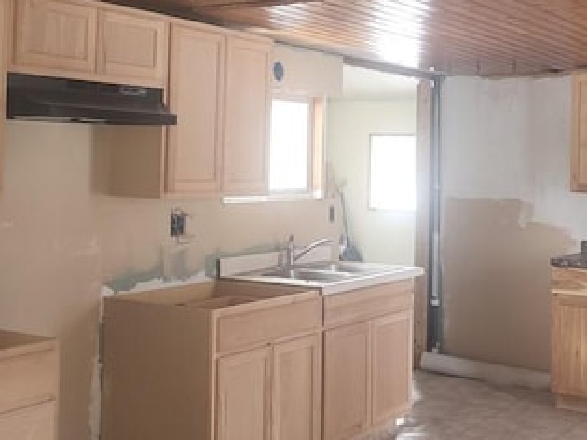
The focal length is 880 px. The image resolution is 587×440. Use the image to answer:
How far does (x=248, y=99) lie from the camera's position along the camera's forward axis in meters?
3.98

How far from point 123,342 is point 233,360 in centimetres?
49

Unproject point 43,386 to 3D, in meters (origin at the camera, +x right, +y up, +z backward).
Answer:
(-0.78, -0.52, -2.84)

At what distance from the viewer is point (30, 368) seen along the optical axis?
2801mm

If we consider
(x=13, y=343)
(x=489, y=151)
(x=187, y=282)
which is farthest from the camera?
(x=489, y=151)

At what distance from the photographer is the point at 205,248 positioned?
14.1ft

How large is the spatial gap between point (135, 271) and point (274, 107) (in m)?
1.53

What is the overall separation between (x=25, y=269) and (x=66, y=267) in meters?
0.21

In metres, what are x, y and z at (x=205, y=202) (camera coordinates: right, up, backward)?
(-0.42, 0.09, -4.30)

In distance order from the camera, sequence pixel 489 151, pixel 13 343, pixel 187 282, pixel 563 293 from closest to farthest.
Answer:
pixel 13 343
pixel 187 282
pixel 563 293
pixel 489 151

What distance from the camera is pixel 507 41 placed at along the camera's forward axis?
443cm

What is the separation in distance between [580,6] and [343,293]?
1731 millimetres

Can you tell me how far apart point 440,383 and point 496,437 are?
1.23 m

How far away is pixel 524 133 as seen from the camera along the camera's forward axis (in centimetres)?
601

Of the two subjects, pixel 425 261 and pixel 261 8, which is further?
pixel 425 261

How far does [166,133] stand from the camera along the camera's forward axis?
3619 mm

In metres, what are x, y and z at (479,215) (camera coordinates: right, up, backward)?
(1.34, 0.03, -6.23)

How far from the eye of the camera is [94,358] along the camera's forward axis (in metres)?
3.78

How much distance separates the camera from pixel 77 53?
321 centimetres

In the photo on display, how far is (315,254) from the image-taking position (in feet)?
16.7

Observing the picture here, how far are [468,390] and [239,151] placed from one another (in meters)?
2.68

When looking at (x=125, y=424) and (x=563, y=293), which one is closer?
(x=125, y=424)

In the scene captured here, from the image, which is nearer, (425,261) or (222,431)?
(222,431)
